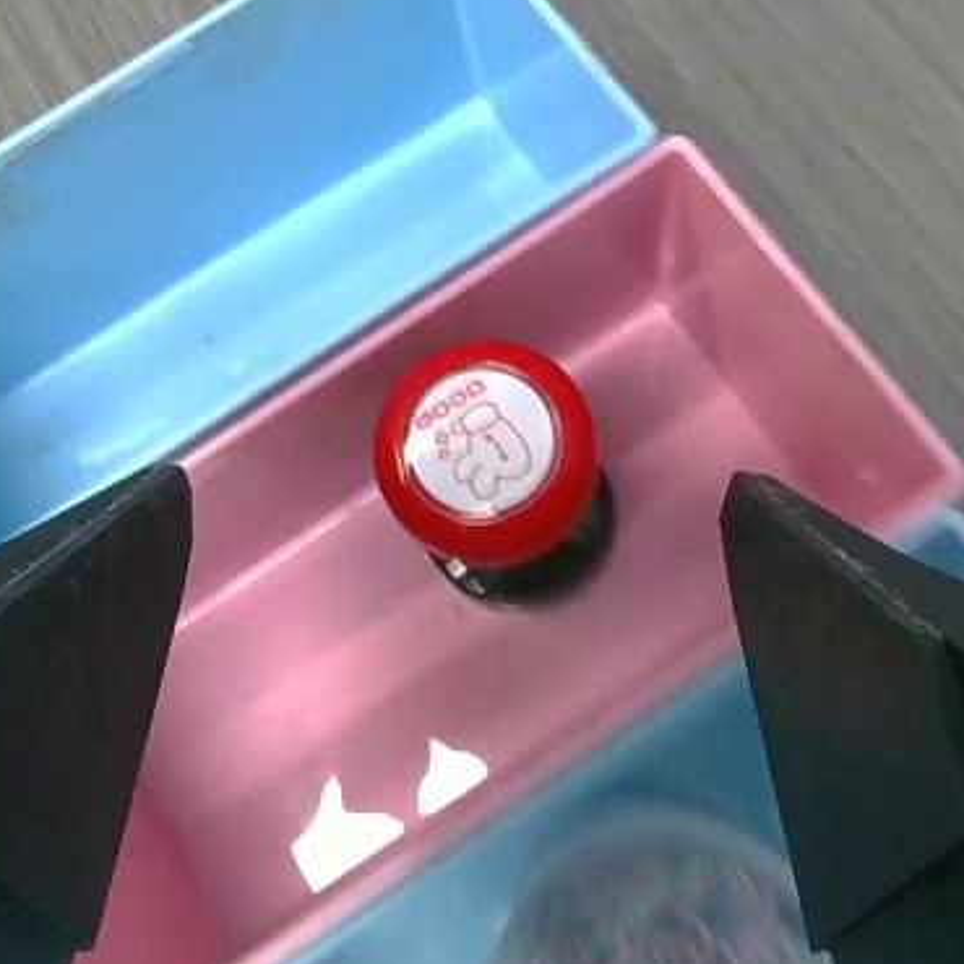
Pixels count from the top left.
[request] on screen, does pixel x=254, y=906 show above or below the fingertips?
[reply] below
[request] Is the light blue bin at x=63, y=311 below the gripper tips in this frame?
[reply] no
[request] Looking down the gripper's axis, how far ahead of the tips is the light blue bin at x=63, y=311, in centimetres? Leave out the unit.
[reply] 8.2
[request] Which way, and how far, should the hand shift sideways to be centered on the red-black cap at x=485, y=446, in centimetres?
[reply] right: 0.5
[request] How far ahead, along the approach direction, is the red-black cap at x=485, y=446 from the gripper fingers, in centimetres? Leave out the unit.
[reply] 0.9
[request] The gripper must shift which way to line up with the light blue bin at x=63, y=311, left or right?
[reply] left
